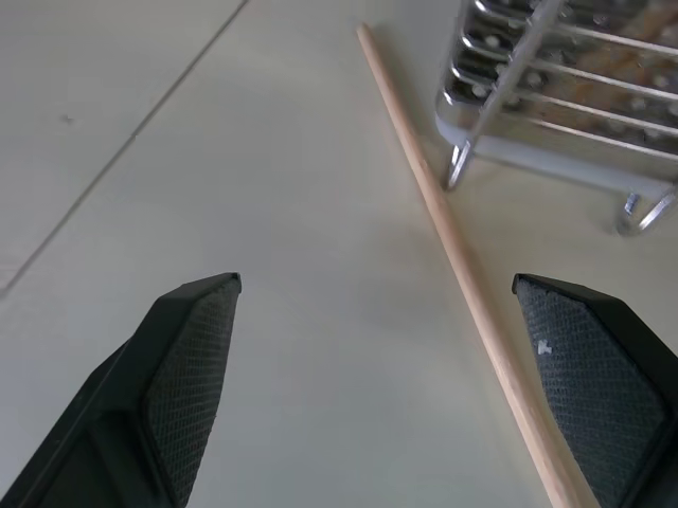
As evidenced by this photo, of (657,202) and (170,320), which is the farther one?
(657,202)

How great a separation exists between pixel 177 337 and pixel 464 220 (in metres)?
0.095

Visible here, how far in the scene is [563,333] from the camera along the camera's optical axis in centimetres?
8.2

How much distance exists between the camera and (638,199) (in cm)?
13.0

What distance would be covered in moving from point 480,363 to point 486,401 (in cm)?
1.0

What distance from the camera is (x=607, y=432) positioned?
0.068 meters

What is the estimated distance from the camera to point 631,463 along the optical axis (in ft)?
0.205

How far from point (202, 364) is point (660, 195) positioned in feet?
0.442

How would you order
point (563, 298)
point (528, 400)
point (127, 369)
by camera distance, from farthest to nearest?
1. point (528, 400)
2. point (563, 298)
3. point (127, 369)

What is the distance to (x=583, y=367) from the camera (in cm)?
7.5

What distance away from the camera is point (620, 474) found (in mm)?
65

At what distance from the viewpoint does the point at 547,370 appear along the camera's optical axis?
9.0cm

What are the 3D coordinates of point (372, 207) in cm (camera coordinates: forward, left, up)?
(13.5, -1.2, 1.6)

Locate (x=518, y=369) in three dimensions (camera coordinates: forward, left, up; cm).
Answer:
(11.6, -5.1, -3.2)

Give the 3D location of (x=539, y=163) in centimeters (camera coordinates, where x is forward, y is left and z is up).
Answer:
(12.6, -6.2, 2.9)

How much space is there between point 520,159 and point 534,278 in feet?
0.158

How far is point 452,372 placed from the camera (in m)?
0.119

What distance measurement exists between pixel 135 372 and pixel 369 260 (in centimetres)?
8.1

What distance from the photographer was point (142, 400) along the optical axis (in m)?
0.058

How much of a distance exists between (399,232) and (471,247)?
0.022 m

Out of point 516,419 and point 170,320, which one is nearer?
point 170,320

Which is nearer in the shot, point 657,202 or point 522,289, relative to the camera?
point 522,289

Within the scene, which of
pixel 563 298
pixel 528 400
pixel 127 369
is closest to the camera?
pixel 127 369
